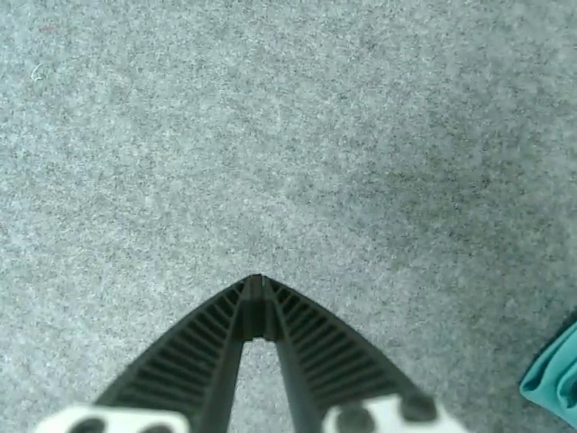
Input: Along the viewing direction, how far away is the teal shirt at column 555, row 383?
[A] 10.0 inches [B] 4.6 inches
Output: [A] 10.0 inches
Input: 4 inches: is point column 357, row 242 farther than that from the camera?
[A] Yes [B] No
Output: [A] Yes
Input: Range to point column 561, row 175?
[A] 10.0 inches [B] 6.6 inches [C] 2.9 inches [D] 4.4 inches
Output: [A] 10.0 inches
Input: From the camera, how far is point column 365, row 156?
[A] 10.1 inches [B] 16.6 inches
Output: [A] 10.1 inches
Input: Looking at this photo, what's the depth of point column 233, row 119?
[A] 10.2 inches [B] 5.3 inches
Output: [A] 10.2 inches
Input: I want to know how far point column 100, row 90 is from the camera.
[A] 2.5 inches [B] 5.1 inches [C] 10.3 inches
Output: [C] 10.3 inches
